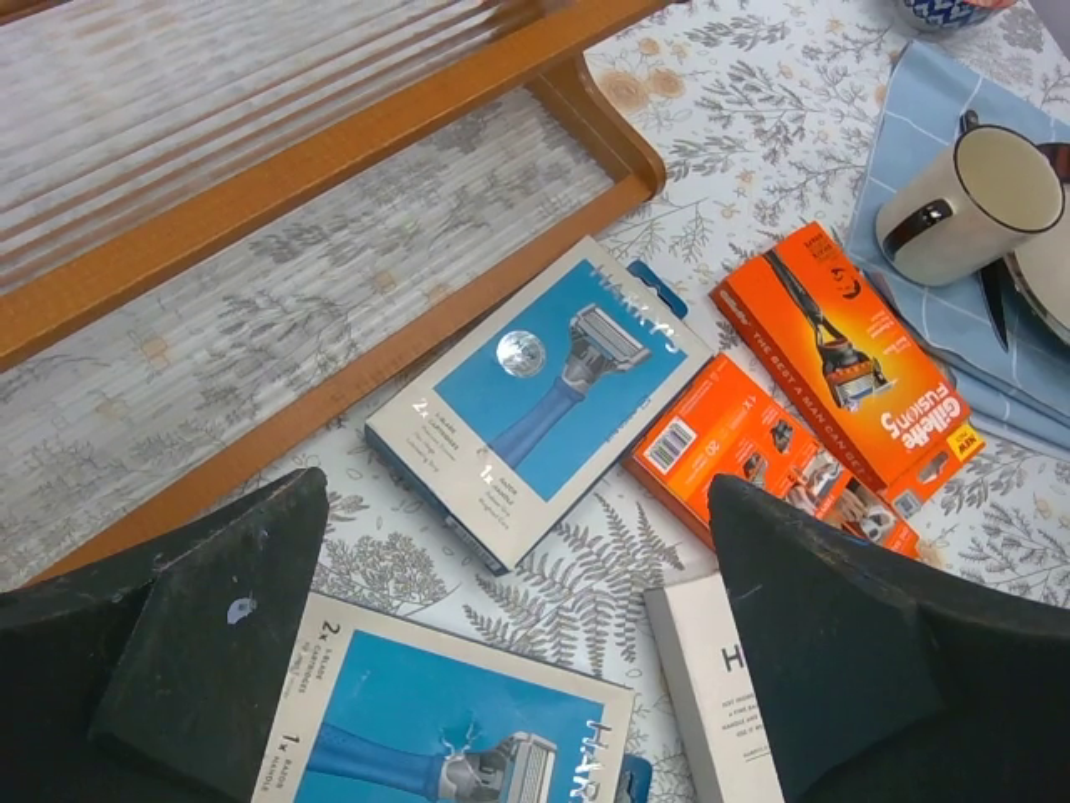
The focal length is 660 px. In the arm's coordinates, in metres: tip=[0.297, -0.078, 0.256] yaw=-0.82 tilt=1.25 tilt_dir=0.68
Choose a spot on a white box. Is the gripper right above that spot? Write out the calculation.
White box: pixel (719, 718)
Spot straight below the gripper: (424, 588)
Gap right in the picture ≈ 0.155 m
Gap up in the picture ≈ -0.065 m
Picture right, in the arm's axes = (cos(yaw), sin(yaw)) = (cos(-0.82), sin(-0.82)) = (0.682, -0.731)
Picture up, in the arm's axes = (-sin(yaw), cos(yaw)) = (0.731, 0.682)
Move = gap right × picture right + gap up × picture up = 0.155 × (0.682, -0.731) + (-0.065) × (0.731, 0.682) = (0.058, -0.158) m
New position = tip + move = (0.297, -0.078) + (0.058, -0.158) = (0.355, -0.236) m
Distance to move = √(0.058² + (-0.158)²) = 0.168 m
Lined up (within 0.02 m)? 0.168 ≥ 0.02, so no
